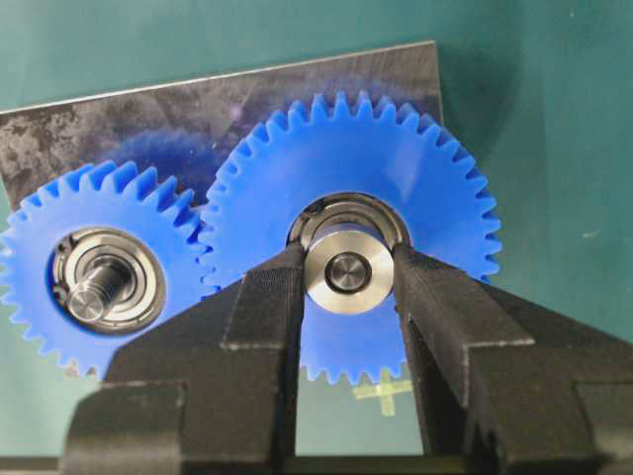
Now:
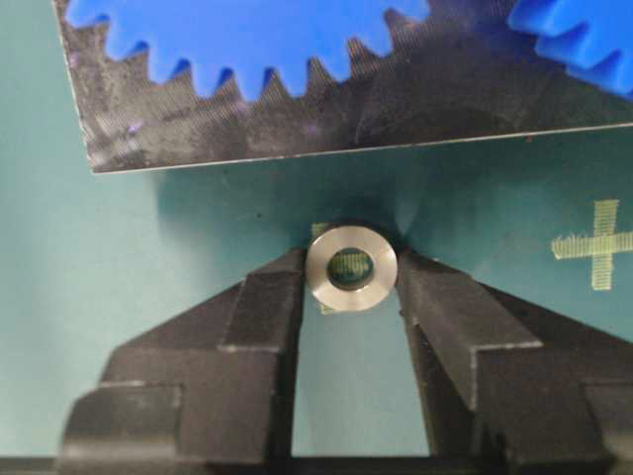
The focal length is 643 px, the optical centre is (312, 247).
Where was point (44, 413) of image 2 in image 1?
out of view
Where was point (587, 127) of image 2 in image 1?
hidden
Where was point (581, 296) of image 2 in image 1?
[377, 419]
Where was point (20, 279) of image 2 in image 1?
[32, 422]
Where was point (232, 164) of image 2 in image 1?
hidden
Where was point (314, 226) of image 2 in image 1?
hidden
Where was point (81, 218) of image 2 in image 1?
[67, 385]
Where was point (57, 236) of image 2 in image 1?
[53, 396]
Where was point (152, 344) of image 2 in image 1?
on the gripper
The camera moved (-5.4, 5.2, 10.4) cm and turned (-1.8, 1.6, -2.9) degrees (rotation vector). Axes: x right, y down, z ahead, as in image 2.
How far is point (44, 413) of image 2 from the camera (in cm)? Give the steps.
In image 1: out of view, so can't triangulate
Depth by eye ≈ 18.9 cm
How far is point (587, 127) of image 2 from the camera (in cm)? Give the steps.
In image 1: hidden, so can't triangulate
Depth by eye ≈ 13.0 cm
